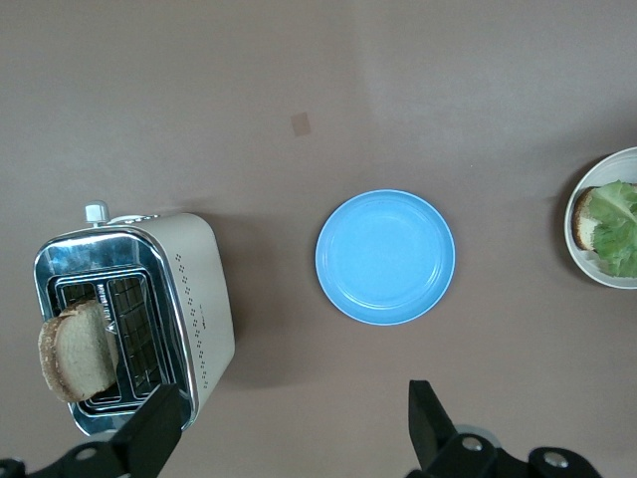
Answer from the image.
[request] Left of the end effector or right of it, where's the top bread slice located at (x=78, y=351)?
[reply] Should be left.
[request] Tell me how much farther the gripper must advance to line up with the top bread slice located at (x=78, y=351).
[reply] Something like 23.0 centimetres.
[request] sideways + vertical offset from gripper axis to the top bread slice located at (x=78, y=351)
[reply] You'd move 24.5 centimetres to the left and 7.1 centimetres down.
